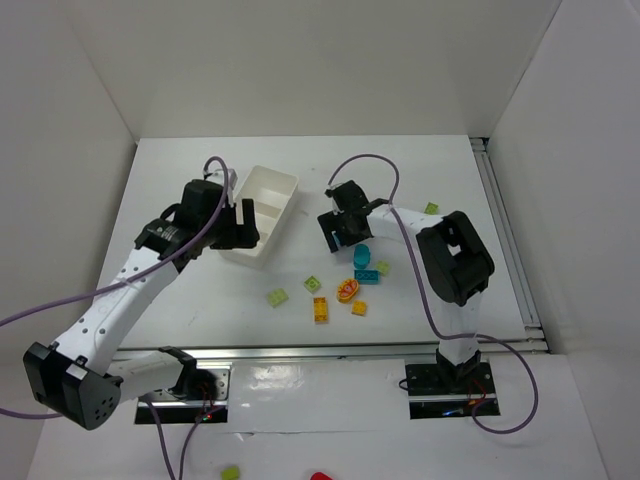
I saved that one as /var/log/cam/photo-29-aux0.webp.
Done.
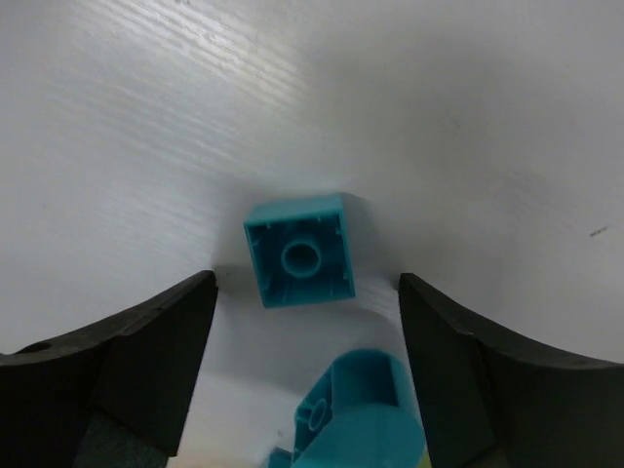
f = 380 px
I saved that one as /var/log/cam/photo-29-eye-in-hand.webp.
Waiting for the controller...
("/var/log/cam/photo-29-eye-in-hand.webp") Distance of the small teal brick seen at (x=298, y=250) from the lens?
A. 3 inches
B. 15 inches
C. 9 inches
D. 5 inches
D.
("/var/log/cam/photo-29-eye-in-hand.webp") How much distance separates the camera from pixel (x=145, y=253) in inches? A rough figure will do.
6 inches
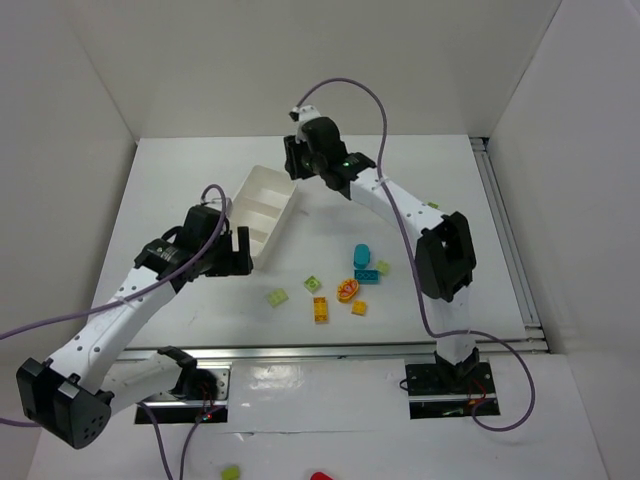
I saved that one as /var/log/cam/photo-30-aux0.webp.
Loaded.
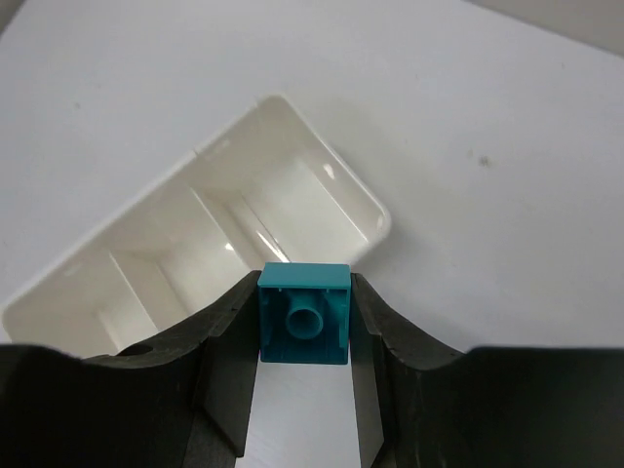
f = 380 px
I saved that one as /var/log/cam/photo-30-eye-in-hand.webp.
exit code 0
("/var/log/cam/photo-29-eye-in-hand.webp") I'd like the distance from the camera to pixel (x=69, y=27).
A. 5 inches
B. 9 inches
A.
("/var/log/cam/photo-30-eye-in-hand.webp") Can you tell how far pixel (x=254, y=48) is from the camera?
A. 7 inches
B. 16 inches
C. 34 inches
B.
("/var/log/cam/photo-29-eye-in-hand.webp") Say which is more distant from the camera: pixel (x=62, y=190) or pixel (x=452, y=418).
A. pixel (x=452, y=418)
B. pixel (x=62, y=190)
B.
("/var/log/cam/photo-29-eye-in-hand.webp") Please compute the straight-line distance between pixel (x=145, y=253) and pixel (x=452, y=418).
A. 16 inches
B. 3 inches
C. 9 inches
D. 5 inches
D.
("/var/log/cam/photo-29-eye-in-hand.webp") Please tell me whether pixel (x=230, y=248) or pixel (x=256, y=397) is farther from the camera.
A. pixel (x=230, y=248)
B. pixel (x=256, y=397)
B.
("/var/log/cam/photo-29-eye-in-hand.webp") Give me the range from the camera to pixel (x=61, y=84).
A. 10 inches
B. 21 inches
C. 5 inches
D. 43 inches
C.
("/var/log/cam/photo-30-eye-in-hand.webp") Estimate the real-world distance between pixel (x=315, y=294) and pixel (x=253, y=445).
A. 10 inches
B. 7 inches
A.
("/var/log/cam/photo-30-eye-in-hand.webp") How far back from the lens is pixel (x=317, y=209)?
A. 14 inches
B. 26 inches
A.
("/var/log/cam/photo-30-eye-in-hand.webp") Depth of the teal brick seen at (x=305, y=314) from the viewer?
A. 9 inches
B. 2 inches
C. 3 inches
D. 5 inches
D.
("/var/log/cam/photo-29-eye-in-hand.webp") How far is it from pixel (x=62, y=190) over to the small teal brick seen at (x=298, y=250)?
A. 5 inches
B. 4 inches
B.
